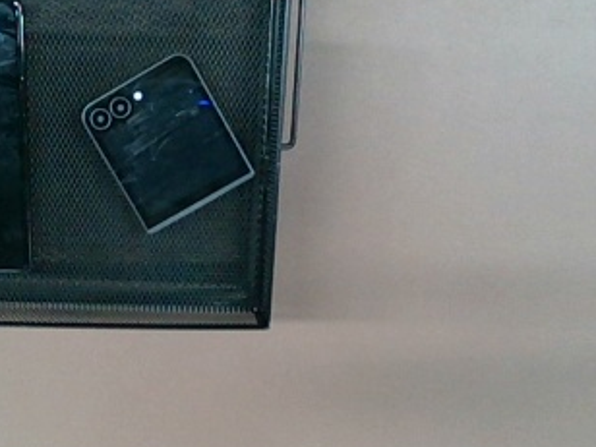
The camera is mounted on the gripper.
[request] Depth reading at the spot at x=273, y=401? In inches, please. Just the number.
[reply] 24.4
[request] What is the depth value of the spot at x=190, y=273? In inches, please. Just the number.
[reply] 22.3
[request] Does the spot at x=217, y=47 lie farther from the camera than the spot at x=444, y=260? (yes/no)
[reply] no
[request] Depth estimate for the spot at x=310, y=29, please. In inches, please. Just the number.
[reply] 22.5
